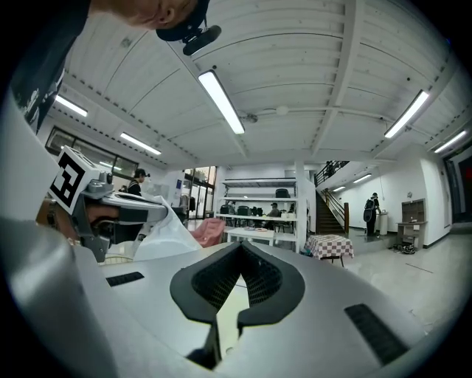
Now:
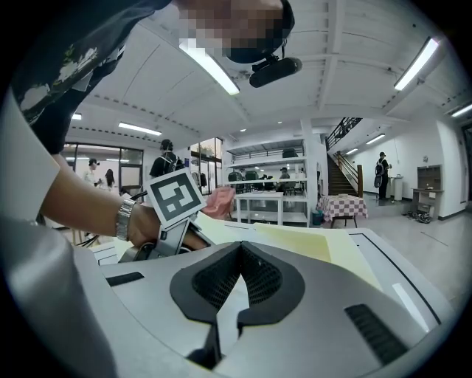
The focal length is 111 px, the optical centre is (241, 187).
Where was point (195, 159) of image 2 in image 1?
[187, 181]
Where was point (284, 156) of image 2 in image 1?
[277, 195]
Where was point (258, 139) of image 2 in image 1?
[252, 172]
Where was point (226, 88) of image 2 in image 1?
[232, 127]
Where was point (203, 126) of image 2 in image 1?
[203, 154]
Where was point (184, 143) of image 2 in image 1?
[180, 166]
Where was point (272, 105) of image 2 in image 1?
[270, 146]
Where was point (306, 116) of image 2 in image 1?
[300, 158]
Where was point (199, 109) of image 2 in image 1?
[202, 138]
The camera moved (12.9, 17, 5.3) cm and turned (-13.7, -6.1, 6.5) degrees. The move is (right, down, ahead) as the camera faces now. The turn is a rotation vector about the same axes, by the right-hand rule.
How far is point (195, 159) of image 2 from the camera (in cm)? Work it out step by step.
In image 1: (187, 181)
Lens distortion: small
Without the rotation = (187, 181) rotated by (13.7, 6.1, -6.5) degrees = (198, 160)
Parallax in x = 198 - 195 = 3 px, too small to triangulate
Estimated depth ≈ 532.2 cm
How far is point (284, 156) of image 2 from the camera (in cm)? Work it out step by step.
In image 1: (277, 195)
Lens distortion: small
Without the rotation = (277, 195) rotated by (13.7, 6.1, -6.5) degrees = (290, 163)
Parallax in y = 163 - 156 = 7 px, too small to triangulate
Estimated depth ≈ 224.6 cm
